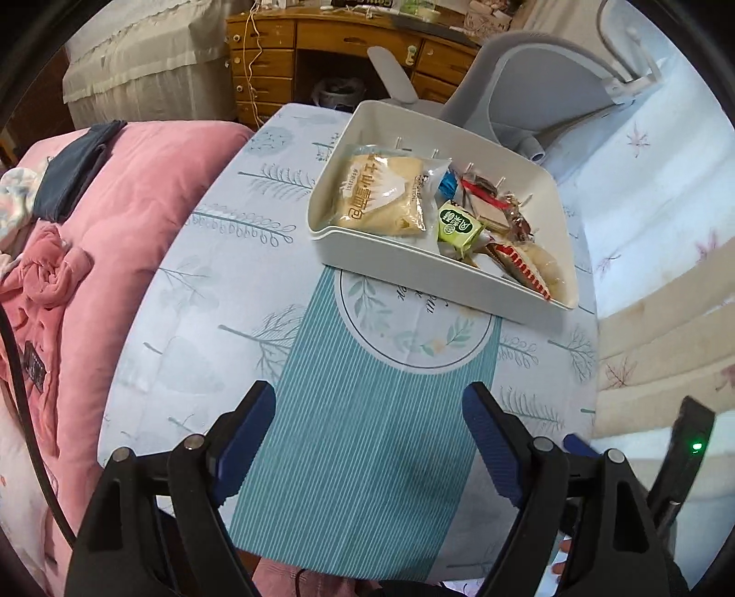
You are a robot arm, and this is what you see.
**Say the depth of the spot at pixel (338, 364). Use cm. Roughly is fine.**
29 cm

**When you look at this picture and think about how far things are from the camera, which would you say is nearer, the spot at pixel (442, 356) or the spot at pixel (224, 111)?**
the spot at pixel (442, 356)

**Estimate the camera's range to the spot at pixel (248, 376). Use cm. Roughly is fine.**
27 cm

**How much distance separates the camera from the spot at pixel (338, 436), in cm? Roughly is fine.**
26 cm

